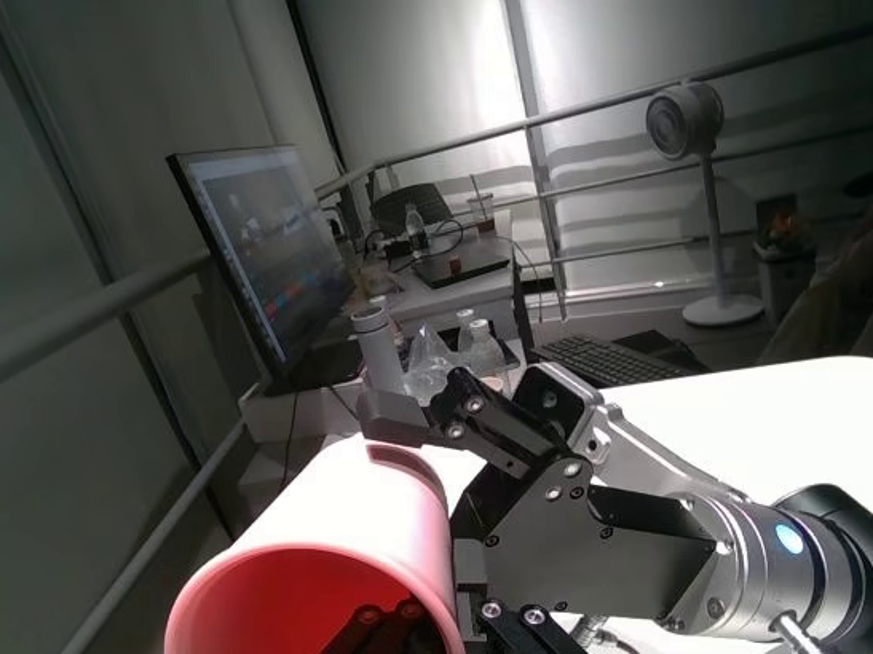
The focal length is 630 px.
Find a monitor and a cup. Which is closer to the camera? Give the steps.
Monitor: at (252, 203), depth ≈ 109.9 cm
Cup: at (356, 535), depth ≈ 13.4 cm
Compare the depths: 13.4 < 109.9
Closer to the camera: cup
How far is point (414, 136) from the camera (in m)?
2.982
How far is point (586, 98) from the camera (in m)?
2.709
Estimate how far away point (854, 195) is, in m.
2.475
